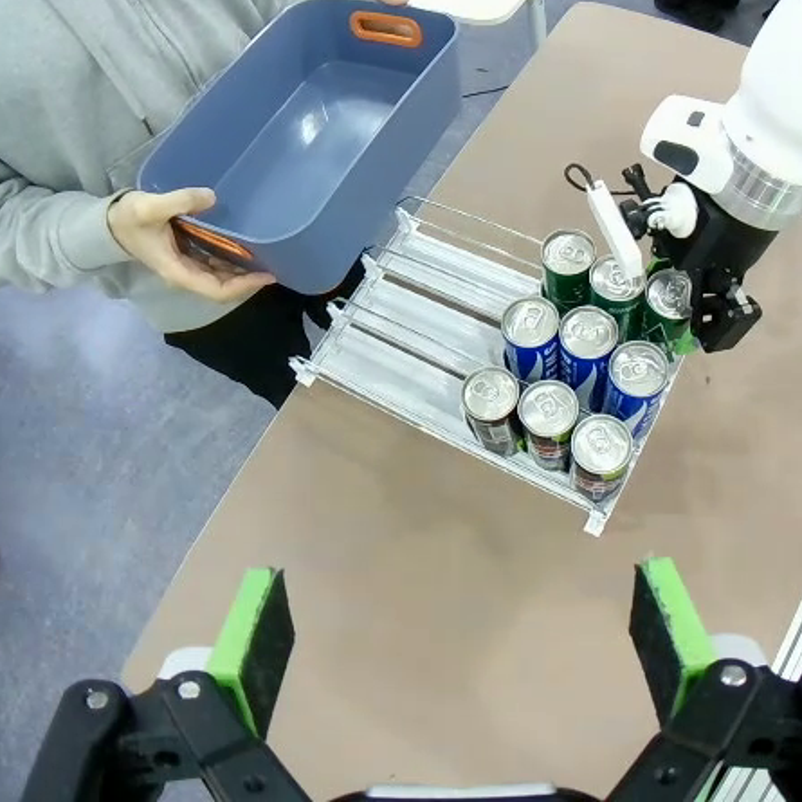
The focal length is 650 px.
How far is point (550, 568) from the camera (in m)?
0.613
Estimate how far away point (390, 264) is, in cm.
77.1
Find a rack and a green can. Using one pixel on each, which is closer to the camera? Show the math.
Rack: pixel (417, 328), depth ≈ 73.2 cm
Green can: pixel (570, 251), depth ≈ 58.8 cm
Depths: 58.8 < 73.2
Closer: green can
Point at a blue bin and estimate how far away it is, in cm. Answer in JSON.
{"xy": [309, 136], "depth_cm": 60.3}
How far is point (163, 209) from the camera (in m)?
0.454
